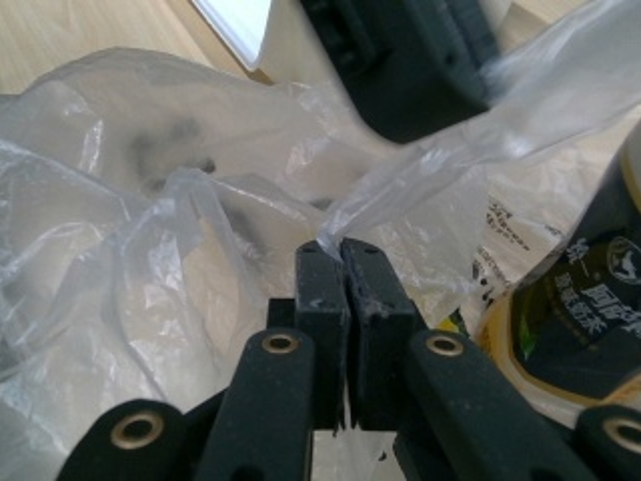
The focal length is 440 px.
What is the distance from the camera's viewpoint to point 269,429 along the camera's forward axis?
0.054 meters

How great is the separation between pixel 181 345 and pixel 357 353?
136 millimetres

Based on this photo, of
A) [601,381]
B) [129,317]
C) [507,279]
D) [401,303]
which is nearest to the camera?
[401,303]

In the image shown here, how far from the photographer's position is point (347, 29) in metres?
0.082

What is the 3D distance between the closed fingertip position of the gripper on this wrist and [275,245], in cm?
10.8

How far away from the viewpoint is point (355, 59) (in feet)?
0.273

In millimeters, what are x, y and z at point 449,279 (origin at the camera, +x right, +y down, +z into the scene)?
(62, 19, 213)

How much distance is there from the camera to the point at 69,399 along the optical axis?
181 millimetres

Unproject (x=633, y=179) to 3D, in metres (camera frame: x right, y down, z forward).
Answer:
(0.075, -0.015, 0.110)

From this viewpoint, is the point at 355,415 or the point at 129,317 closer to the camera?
the point at 355,415

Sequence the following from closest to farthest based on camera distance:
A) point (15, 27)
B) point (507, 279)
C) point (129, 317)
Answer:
point (129, 317) → point (507, 279) → point (15, 27)

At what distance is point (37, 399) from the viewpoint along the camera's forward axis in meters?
0.181

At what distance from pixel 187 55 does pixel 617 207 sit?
11.74 inches

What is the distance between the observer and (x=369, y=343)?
0.077 meters

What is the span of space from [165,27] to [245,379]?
14.01 inches

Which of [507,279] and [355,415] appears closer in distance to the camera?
[355,415]

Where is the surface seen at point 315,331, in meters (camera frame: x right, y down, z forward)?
(-0.001, 0.017, 0.079)

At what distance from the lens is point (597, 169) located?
0.267 m

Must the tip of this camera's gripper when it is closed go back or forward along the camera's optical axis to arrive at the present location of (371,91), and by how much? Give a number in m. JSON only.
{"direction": "back", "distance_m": 0.027}

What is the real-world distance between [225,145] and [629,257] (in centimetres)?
20.7

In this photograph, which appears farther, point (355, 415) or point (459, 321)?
point (459, 321)

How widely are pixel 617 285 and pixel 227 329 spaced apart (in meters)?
0.150

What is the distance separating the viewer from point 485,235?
240 mm

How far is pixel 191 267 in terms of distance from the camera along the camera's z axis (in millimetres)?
206

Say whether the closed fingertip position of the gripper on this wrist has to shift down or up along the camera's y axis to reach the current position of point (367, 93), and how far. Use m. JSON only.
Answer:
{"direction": "up", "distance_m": 0.035}

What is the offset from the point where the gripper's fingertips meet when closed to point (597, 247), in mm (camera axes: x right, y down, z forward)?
(77, -4, 15)

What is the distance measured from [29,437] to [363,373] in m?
0.171
